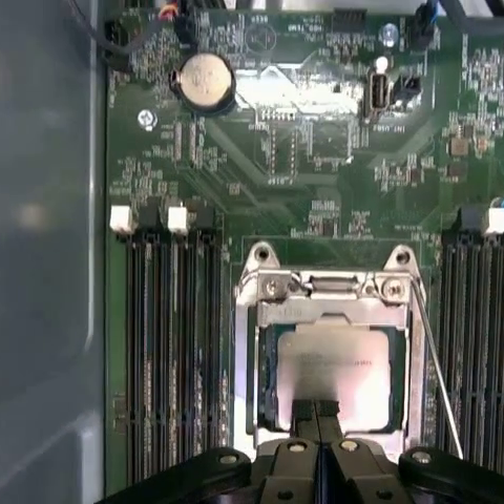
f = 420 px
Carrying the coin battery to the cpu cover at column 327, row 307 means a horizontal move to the right in the frame.
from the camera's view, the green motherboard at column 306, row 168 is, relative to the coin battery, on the right.
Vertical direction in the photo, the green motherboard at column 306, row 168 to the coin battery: up.
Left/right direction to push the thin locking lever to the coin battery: left.
